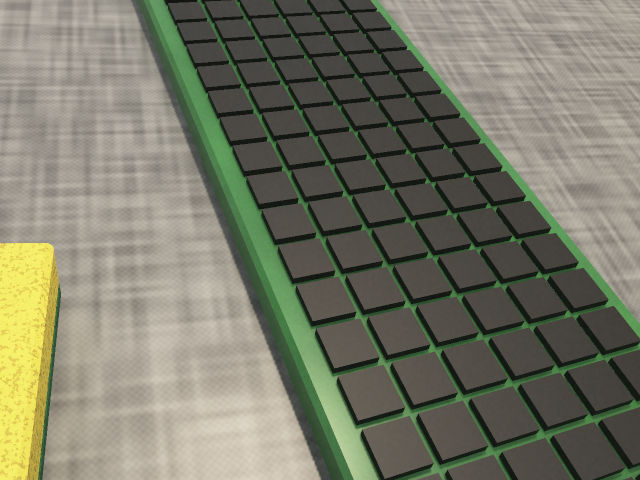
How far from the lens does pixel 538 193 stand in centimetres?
32.8

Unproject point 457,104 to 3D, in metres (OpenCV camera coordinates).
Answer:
(0.066, -0.065, 0.343)

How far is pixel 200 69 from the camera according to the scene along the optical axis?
1.066 feet

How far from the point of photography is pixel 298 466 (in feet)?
0.715

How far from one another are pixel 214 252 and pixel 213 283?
1.5cm

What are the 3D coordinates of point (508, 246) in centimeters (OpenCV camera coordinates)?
(7.3, 0.2, 27.5)

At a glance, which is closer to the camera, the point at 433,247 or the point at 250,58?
the point at 433,247

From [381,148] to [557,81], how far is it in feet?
0.494

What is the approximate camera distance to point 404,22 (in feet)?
1.375

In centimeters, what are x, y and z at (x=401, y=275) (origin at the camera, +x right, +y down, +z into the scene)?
(2.9, 1.3, 25.6)

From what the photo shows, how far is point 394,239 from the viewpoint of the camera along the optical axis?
268 mm

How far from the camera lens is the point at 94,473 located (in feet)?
0.679

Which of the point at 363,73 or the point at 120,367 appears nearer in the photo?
the point at 120,367

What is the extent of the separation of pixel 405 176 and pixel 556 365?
0.097 m

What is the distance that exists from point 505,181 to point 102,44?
0.208 m

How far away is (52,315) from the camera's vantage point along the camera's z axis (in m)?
0.226

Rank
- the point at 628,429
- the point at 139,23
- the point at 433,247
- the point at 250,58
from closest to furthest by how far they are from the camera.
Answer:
1. the point at 628,429
2. the point at 433,247
3. the point at 250,58
4. the point at 139,23

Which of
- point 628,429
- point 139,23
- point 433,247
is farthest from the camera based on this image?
point 139,23

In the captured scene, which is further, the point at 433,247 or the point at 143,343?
the point at 433,247

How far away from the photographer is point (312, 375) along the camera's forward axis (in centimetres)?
22.5

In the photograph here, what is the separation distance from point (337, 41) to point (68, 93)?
0.436 feet

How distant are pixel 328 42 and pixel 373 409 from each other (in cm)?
20.7

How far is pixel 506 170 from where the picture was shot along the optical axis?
313 mm
